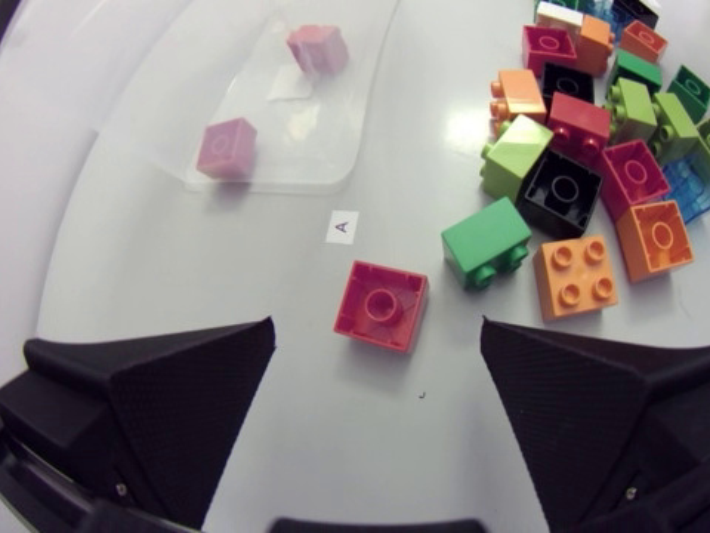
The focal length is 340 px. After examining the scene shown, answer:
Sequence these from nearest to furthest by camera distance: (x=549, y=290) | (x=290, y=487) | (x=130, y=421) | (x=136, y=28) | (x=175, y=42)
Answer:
(x=130, y=421) < (x=549, y=290) < (x=290, y=487) < (x=175, y=42) < (x=136, y=28)

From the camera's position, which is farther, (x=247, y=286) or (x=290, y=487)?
(x=247, y=286)

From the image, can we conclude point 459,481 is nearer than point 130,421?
No

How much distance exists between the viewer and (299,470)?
0.145m

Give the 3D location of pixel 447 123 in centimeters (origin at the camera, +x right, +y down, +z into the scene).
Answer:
(5.2, -8.1, 17.4)

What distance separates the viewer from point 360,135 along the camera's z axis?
18.5cm

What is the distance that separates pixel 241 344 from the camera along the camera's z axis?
0.086m

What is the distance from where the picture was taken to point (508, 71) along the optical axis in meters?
0.137

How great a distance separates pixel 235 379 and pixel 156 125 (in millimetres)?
193

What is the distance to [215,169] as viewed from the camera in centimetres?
19.1

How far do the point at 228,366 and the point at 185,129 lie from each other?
0.671ft

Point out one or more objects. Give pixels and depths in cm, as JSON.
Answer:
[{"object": "lone red brick", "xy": [379, 305], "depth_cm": 13.7}]

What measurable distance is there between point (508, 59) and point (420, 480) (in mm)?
250

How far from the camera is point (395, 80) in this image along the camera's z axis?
193 millimetres

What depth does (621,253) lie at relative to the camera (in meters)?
0.127

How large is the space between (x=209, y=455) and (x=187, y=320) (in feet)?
0.460

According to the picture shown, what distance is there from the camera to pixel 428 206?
6.43 inches

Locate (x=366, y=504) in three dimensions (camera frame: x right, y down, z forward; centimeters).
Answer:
(0.3, 11.4, 13.1)
